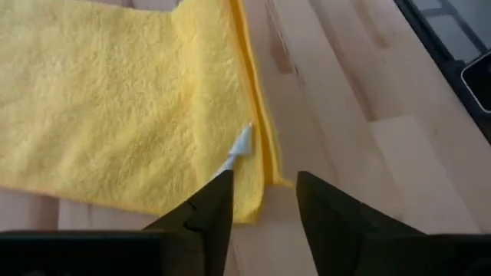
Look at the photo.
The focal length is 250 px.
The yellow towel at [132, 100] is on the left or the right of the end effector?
Left.
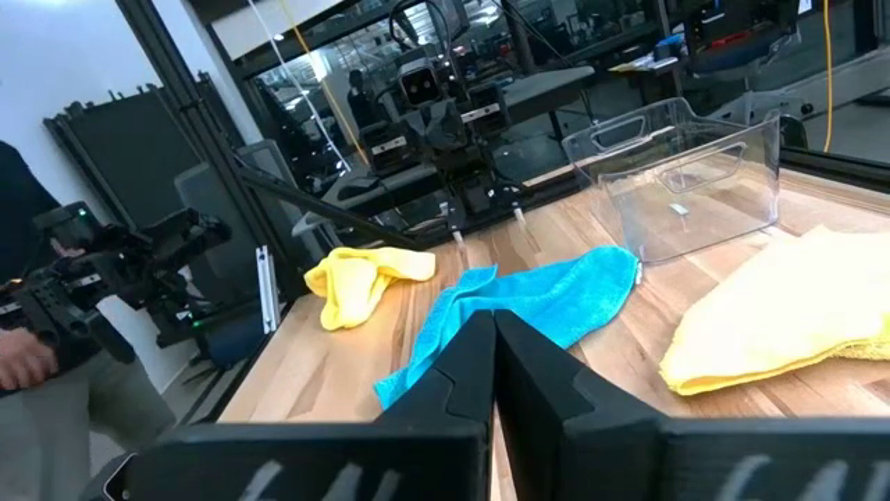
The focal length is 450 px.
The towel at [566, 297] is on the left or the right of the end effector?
Right.
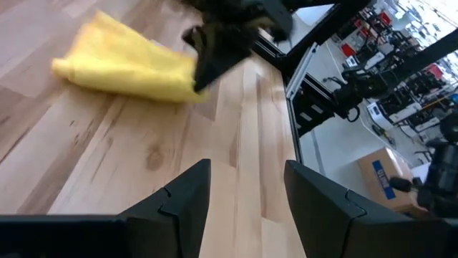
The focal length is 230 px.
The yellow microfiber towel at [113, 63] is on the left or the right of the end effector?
Left.
